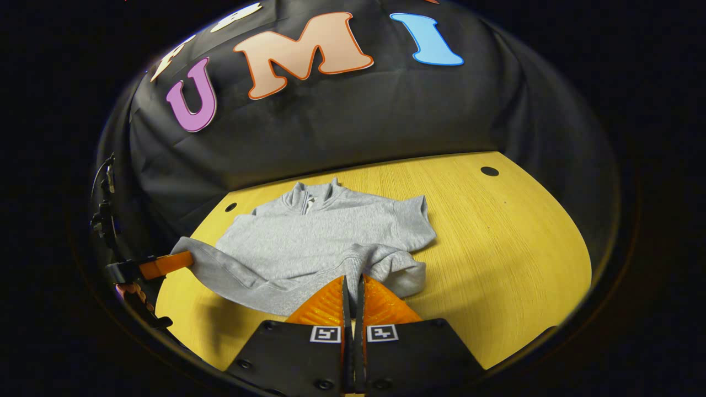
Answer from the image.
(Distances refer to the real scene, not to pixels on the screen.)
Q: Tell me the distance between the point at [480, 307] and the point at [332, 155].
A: 0.550 m
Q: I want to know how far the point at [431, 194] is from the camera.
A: 0.364 m
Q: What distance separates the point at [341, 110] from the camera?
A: 0.440 m
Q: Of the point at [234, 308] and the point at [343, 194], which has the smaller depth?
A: The point at [234, 308]
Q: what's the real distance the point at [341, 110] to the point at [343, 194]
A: 0.282 m
